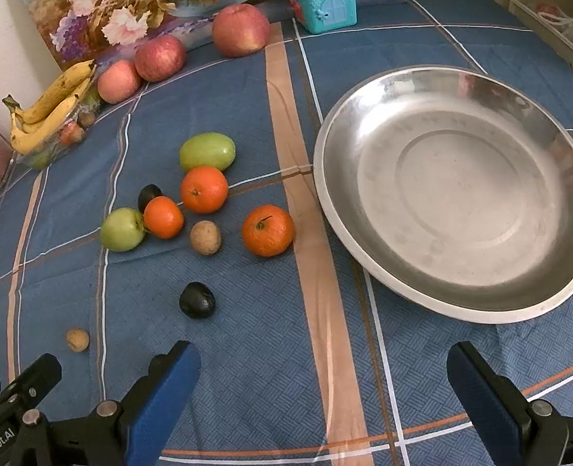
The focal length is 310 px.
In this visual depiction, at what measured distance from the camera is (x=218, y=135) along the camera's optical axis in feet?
0.842

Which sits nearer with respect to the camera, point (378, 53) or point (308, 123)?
point (308, 123)

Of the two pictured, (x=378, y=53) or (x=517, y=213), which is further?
(x=378, y=53)

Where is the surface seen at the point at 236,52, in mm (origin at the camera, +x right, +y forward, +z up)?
(-71, 347, 236)

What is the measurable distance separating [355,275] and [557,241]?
6.56 inches

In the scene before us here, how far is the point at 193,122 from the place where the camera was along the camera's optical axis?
0.315 meters

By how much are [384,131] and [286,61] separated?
0.531 ft

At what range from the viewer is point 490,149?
8.63 inches

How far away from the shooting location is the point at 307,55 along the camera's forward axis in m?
0.321

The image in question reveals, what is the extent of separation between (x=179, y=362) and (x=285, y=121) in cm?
24.1

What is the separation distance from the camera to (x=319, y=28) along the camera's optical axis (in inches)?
13.43

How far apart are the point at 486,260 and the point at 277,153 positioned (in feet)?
0.632

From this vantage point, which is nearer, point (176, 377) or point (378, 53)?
point (176, 377)

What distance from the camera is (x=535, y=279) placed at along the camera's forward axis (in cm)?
16.1

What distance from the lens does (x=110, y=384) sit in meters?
0.211

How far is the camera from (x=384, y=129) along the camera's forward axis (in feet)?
0.814

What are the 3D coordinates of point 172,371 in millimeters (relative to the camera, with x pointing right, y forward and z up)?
(-37, 85, -43)
